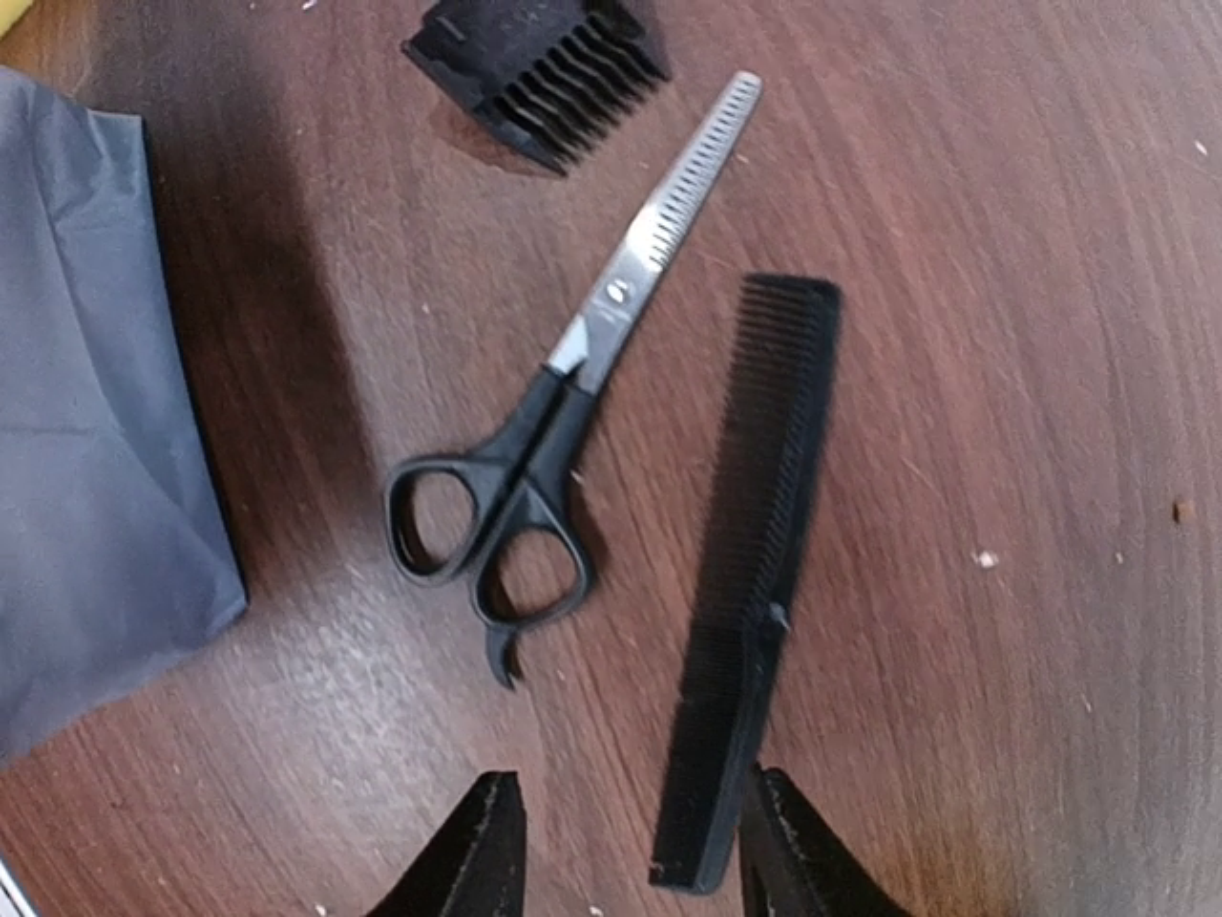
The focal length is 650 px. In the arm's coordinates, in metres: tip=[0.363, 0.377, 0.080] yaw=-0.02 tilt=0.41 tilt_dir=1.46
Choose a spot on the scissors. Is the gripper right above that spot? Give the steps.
Scissors: at (516, 476)
Where the gripper would land: (620, 672)
Error right in the image ≈ -0.023 m
Error up in the image ≈ 0.050 m
Image right, in the arm's axes = (cos(yaw), sin(yaw)) = (cos(-0.02), sin(-0.02)) = (1.000, -0.020)
Image up, in the arm's axes = (-sin(yaw), cos(yaw)) = (0.020, 1.000)
Move = error right × image right + error up × image up = -0.023 × (1.000, -0.020) + 0.050 × (0.020, 1.000) = (-0.022, 0.050) m
Target = tip + move = (0.363, 0.377) + (-0.022, 0.050) = (0.341, 0.427) m
Length of the move = √((-0.022)² + 0.050²) = 0.055 m
Lined up (within 0.02 m)? 0.055 ≥ 0.02, so no
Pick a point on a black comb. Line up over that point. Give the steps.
Black comb: at (778, 400)
Where the gripper would land: (620, 672)
Error right in the image ≈ 0.039 m
Error up in the image ≈ 0.067 m
Image right, in the arm's axes = (cos(yaw), sin(yaw)) = (cos(-0.02), sin(-0.02)) = (1.000, -0.020)
Image up, in the arm's axes = (-sin(yaw), cos(yaw)) = (0.020, 1.000)
Move = error right × image right + error up × image up = 0.039 × (1.000, -0.020) + 0.067 × (0.020, 1.000) = (0.040, 0.066) m
Target = tip + move = (0.363, 0.377) + (0.040, 0.066) = (0.403, 0.443) m
Length of the move = √(0.040² + 0.066²) = 0.077 m
Lined up before the move (within 0.02 m)? 0.077 ≥ 0.02, so no
